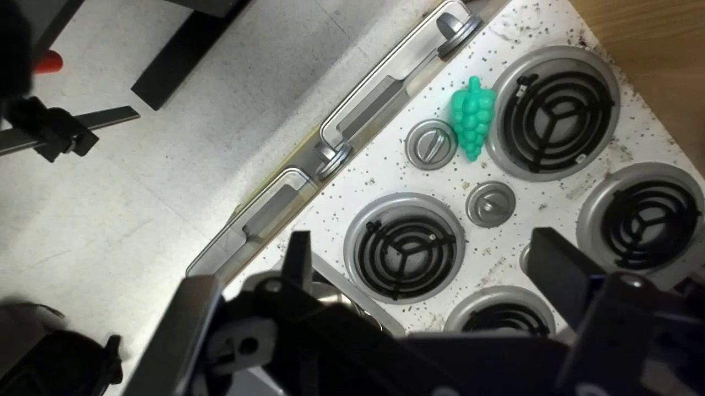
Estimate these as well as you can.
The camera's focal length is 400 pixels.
Report the depth value at the burner at (407,246).
1: 44.3 centimetres
2: 95.6 centimetres
Answer: 1
Planning a pinch grasp on the burner at (407,246): how wide is it?
1: 16.6 centimetres
2: 10.5 centimetres
Answer: 2
